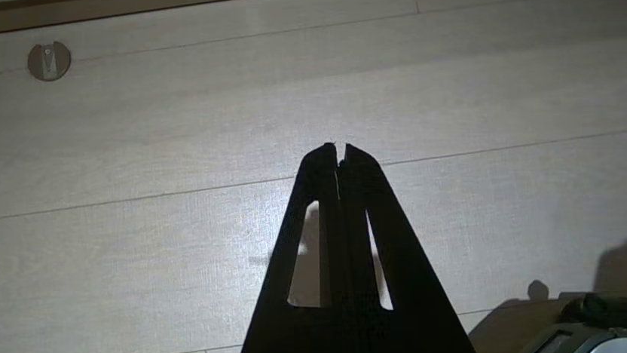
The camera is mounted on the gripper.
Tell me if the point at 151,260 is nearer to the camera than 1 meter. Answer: yes
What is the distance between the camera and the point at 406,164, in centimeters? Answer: 63.4
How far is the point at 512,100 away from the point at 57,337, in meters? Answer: 0.651
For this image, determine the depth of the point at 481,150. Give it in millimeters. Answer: 638
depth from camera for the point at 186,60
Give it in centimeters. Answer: 64.8
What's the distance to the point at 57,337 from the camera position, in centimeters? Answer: 59.5
